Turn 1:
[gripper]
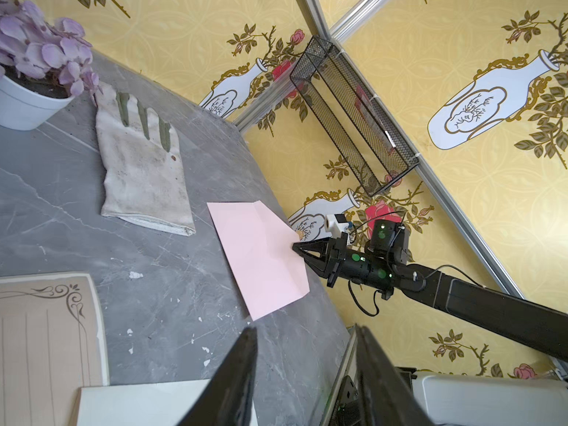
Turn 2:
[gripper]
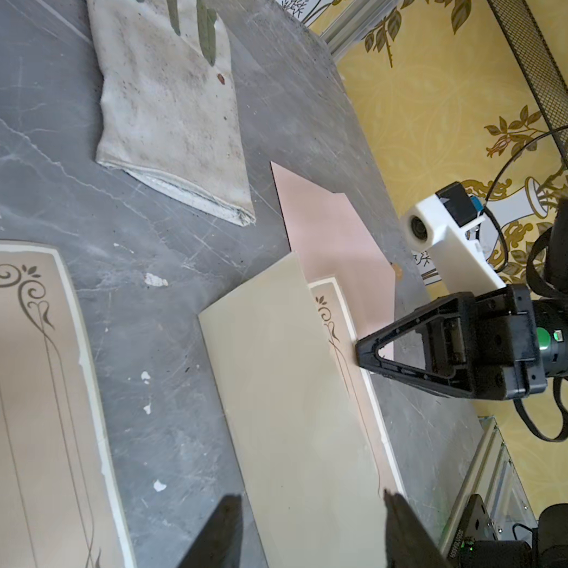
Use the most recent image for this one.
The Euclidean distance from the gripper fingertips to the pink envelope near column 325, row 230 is 14 inches.
